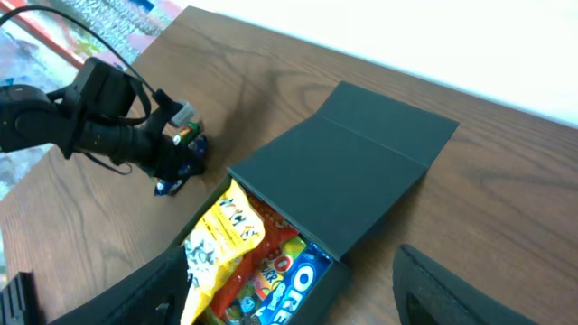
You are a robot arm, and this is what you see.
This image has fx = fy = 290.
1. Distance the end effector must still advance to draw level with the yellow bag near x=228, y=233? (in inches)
The approach-axis offset between the TCP and the yellow bag near x=228, y=233 is 8.6 inches.
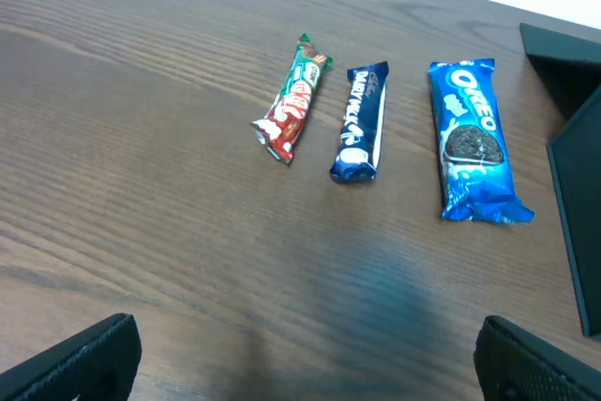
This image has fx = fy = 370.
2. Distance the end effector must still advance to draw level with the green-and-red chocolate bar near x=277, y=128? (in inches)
The approach-axis offset between the TCP and the green-and-red chocolate bar near x=277, y=128 is 7.5 inches.
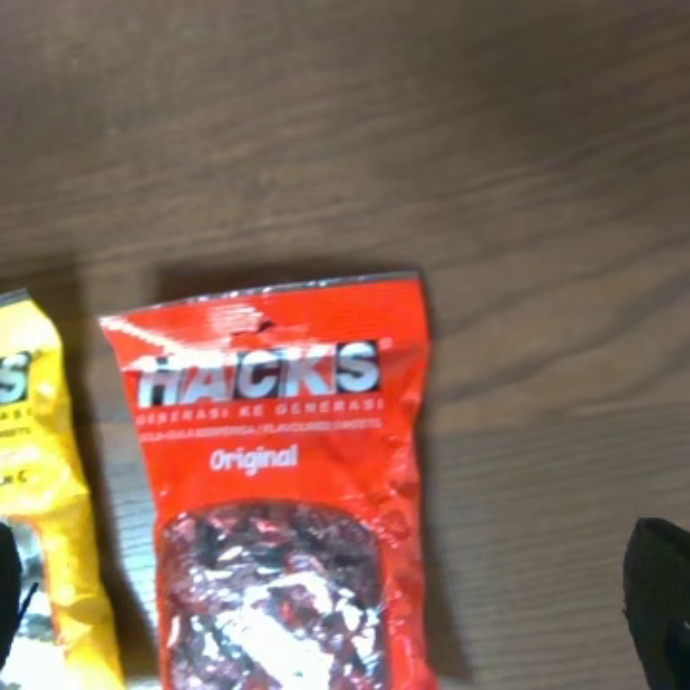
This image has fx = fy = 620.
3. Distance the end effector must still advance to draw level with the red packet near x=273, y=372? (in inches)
The approach-axis offset between the TCP and the red packet near x=273, y=372 is 4.8 inches.
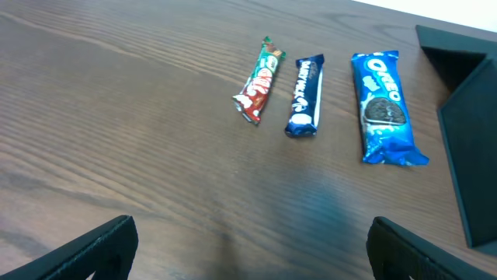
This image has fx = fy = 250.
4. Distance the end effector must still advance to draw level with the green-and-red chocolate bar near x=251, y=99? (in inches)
The approach-axis offset between the TCP and the green-and-red chocolate bar near x=251, y=99 is 7.6 inches.
